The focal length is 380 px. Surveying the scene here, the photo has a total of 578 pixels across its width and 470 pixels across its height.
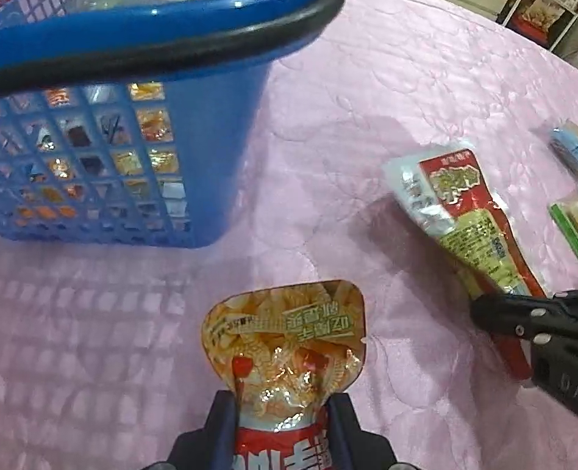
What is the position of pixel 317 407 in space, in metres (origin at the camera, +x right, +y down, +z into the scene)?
(0.009, 0.053, 0.107)

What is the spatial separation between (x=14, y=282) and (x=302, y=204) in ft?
0.479

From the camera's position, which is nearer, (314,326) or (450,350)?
(314,326)

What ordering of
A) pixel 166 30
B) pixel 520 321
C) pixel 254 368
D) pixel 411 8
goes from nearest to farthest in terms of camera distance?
pixel 166 30 → pixel 254 368 → pixel 520 321 → pixel 411 8

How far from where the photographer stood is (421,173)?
190 mm

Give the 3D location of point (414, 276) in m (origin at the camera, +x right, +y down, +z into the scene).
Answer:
(0.062, 0.019, 0.176)

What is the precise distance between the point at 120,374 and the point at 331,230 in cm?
11.5

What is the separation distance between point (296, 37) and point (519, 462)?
20.3cm

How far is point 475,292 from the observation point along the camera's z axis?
0.570 ft

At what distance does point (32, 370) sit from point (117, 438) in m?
0.049

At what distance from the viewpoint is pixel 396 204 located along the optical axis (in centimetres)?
19.6

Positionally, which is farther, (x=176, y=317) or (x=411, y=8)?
(x=411, y=8)

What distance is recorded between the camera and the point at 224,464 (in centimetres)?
8.0

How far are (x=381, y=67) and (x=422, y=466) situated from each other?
0.265 meters

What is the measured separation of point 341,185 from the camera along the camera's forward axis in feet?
0.642

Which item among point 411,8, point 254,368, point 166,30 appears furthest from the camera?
point 411,8

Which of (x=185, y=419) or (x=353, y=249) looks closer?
(x=185, y=419)

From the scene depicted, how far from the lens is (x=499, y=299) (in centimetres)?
15.7

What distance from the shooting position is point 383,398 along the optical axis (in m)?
0.144

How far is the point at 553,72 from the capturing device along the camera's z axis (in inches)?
14.50

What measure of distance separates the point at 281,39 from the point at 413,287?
13.2cm

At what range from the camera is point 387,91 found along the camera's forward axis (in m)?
0.248

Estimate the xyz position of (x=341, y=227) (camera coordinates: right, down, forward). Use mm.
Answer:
(25, -4, 182)
